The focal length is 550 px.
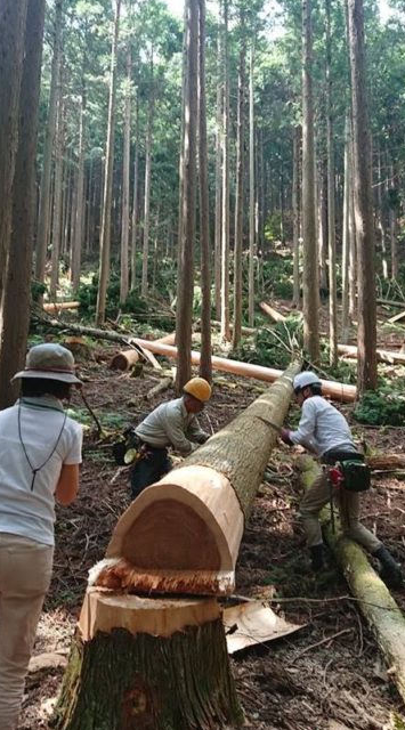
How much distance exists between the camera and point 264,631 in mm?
3632

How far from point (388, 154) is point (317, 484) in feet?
107

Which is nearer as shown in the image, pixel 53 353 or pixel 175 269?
pixel 53 353

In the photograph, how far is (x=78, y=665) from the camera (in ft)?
7.81

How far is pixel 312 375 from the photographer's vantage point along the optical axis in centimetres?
559

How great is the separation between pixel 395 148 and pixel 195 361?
24.4 metres

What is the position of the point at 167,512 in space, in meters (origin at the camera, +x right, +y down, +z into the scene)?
(-0.17, 0.71, 2.67)

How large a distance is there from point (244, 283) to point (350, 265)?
685 centimetres

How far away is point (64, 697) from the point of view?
96.3 inches

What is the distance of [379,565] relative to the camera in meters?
4.92

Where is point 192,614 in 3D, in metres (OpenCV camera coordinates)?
(-0.04, 1.10, 2.44)

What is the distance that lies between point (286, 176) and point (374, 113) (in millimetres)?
16108

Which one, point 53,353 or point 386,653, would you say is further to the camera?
point 386,653

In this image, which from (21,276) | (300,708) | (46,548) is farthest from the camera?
(21,276)

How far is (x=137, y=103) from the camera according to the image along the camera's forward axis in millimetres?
26167

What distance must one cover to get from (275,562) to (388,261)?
108 feet

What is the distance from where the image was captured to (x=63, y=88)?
78.8 ft

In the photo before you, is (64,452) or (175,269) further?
(175,269)

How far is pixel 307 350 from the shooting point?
1438 cm

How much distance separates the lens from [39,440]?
245cm

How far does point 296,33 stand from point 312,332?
1282cm

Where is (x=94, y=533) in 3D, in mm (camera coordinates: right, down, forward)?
(-994, 1544, 5115)

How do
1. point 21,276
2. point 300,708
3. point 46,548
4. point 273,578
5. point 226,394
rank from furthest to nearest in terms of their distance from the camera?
point 226,394, point 21,276, point 273,578, point 300,708, point 46,548
